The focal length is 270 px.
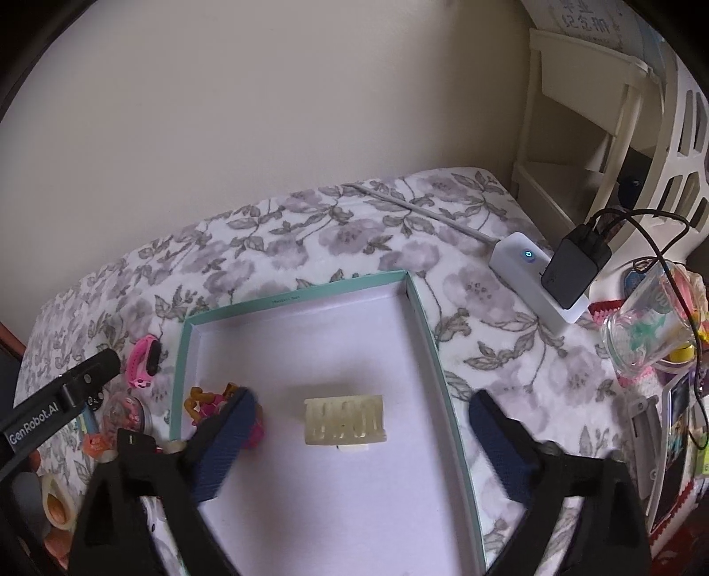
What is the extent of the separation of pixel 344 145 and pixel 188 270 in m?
0.295

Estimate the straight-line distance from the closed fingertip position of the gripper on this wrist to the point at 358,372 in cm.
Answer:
9.8

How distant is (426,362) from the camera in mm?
219

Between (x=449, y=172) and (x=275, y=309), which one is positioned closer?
(x=275, y=309)

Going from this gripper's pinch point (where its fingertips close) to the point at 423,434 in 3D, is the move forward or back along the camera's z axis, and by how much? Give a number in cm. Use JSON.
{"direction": "forward", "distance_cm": 6.3}

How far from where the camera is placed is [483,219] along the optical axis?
319 millimetres

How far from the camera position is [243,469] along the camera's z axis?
0.612 ft

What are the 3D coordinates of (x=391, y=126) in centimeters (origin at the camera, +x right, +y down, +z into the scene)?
(4.9, -28.4, 34.7)

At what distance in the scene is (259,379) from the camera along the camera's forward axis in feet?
0.757

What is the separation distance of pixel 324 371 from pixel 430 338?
0.093 m

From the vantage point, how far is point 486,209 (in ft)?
1.082

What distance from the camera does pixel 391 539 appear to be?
0.148 m

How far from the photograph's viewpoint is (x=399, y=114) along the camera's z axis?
1.083 feet

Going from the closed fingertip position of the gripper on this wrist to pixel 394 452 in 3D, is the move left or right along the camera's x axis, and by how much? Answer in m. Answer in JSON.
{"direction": "right", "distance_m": 0.026}

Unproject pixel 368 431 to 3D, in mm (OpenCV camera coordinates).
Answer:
(6, 72, 155)

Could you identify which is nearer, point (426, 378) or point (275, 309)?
point (426, 378)

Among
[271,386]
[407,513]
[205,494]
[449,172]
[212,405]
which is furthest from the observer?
[449,172]

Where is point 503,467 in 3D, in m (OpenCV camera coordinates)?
(0.049, 0.052, 0.072)

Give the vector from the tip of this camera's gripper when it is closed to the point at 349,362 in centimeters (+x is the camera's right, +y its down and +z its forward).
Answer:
(-0.9, 0.6, 10.3)

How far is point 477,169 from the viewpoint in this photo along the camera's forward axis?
1.251ft

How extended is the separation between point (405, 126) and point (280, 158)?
199mm

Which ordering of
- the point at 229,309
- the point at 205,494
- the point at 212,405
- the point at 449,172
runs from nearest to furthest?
the point at 205,494 < the point at 212,405 < the point at 229,309 < the point at 449,172

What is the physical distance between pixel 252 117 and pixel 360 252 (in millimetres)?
267

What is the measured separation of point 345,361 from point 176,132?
419 millimetres

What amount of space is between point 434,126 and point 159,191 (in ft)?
1.554

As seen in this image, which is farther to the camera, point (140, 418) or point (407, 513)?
point (140, 418)

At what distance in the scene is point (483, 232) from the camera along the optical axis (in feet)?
1.000
